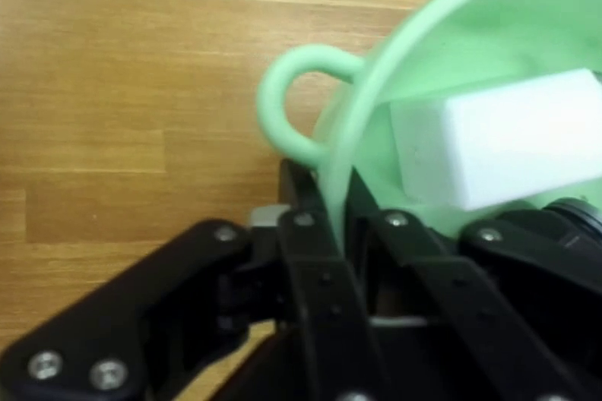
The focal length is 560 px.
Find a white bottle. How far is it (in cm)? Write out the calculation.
Pixel: (509, 141)
Edges: (506, 84), (526, 196)
Size in the image = sqrt((526 - 506)**2 + (196 - 84)**2) = 114 px
True size ~ 3.5 cm
Depth = focal length * true size / size in the image = 560 * 3.5 / 114 = 17.2 cm
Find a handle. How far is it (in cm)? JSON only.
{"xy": [313, 58], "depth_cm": 16.2}
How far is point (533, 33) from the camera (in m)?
0.18
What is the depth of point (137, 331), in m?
0.09
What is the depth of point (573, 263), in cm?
11.0
